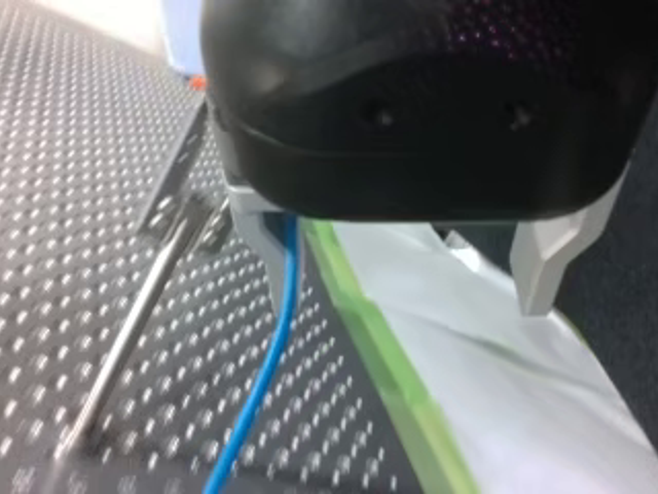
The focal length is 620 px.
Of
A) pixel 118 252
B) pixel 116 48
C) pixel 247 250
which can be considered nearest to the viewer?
pixel 118 252

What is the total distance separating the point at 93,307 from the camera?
349 millimetres

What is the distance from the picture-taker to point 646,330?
2.314 feet

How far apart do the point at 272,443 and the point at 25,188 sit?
233 mm

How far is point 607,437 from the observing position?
1.862ft

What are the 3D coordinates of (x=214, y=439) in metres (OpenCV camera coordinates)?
(-0.056, 0.095, 0.311)

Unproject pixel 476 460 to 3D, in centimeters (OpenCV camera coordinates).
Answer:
(9.9, 14.4, 41.3)

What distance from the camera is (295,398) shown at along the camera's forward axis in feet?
1.214

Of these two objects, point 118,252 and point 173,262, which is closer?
point 173,262

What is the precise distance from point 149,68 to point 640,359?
663mm

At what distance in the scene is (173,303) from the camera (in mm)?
390

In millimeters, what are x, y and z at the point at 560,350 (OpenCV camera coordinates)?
(267, 120, 706)

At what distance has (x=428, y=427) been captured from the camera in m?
0.417

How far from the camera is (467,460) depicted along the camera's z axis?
0.408 metres

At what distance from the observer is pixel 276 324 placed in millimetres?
428

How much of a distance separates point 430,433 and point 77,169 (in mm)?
315

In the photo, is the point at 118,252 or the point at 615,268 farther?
the point at 615,268

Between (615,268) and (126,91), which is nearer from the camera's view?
(126,91)

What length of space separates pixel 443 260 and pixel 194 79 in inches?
15.28

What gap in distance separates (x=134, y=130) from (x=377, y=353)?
0.305 m

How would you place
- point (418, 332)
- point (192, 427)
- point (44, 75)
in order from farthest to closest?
point (44, 75) > point (418, 332) > point (192, 427)

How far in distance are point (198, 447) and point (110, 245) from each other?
16.2 centimetres

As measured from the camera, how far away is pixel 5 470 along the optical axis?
24.5cm
